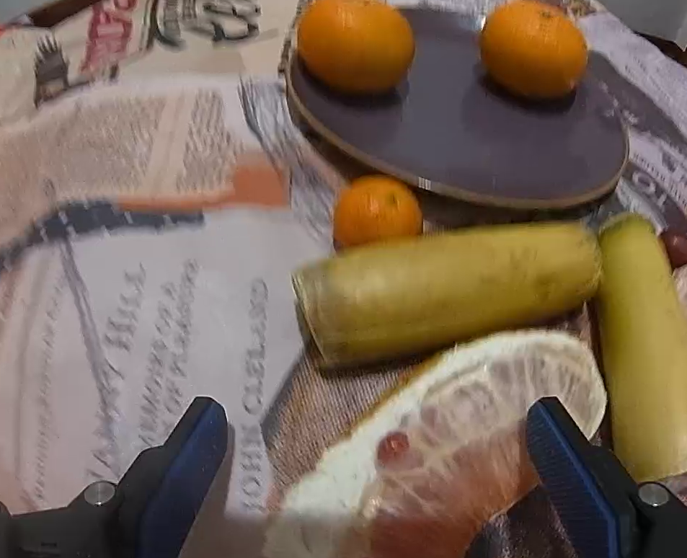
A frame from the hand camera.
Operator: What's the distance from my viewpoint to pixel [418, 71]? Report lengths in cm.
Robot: About 24.3 centimeters.
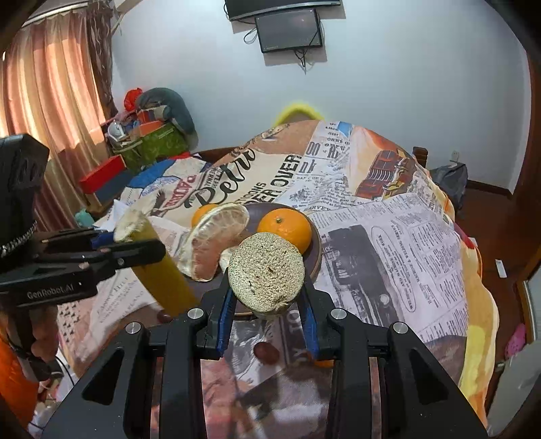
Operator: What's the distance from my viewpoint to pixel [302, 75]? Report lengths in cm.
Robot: About 111.2 centimeters.
